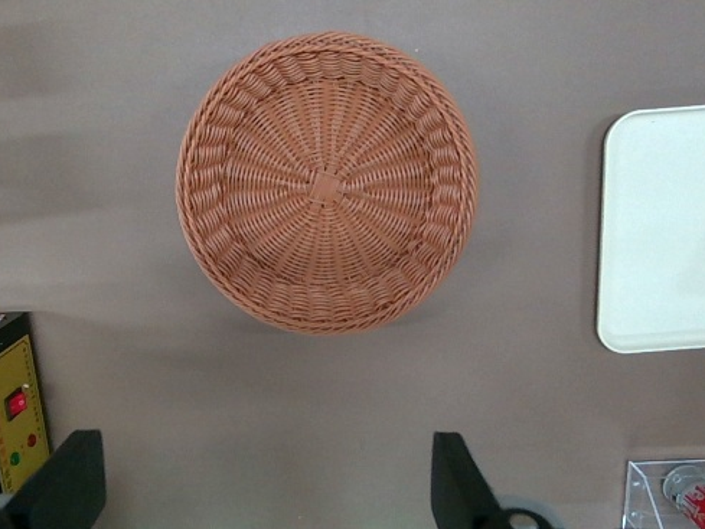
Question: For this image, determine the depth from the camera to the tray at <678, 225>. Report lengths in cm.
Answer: I'd say 62.4 centimeters.

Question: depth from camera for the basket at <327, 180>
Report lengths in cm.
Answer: Looks like 58.1 centimeters.

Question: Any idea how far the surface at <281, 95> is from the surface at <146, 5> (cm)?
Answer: They're about 16.4 centimeters apart.

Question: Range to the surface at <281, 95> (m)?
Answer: Around 0.560 meters.

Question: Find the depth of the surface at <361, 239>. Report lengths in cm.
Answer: The surface at <361, 239> sits about 59.9 centimeters away.

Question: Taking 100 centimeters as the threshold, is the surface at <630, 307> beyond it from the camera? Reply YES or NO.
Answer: NO

